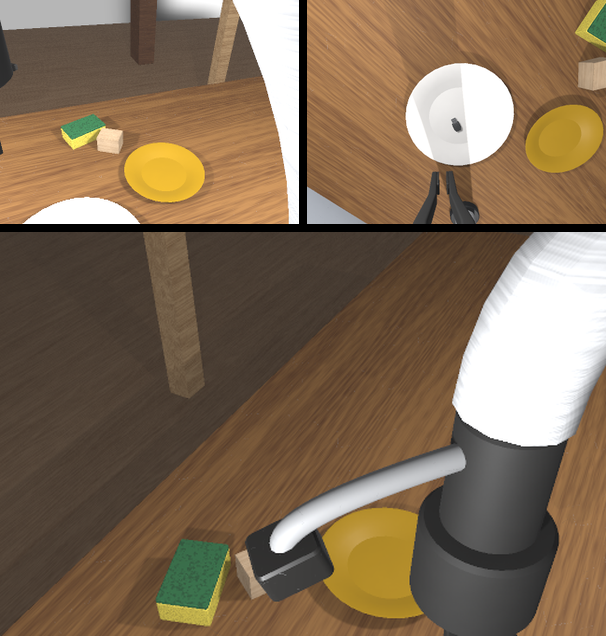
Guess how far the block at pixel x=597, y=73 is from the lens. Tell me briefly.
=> I'd estimate 15.5 in.
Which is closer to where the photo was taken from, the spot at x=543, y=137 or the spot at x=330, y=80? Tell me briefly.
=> The spot at x=330, y=80, by the look of it.
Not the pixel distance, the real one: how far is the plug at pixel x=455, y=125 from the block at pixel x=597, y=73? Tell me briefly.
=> About 12.3 in, straight-line.
